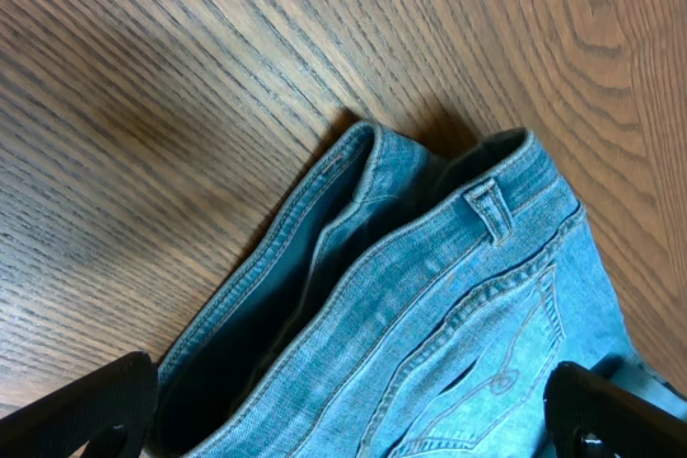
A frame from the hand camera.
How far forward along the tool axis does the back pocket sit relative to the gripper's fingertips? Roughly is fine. 11 centimeters
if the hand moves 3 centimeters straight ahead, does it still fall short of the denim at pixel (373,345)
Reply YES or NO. YES
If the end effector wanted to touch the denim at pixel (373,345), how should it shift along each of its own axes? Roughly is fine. Right: 1 centimeter, then down: 5 centimeters, then forward: 7 centimeters
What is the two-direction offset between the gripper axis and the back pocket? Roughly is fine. Right: 7 centimeters, then down: 11 centimeters
